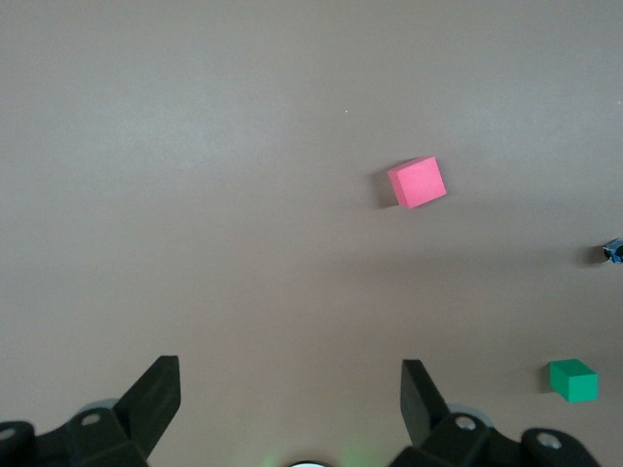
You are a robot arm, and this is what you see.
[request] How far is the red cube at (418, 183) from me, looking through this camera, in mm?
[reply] 551
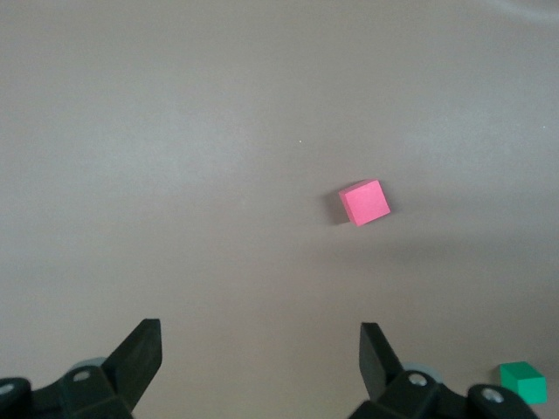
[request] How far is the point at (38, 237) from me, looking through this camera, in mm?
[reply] 630
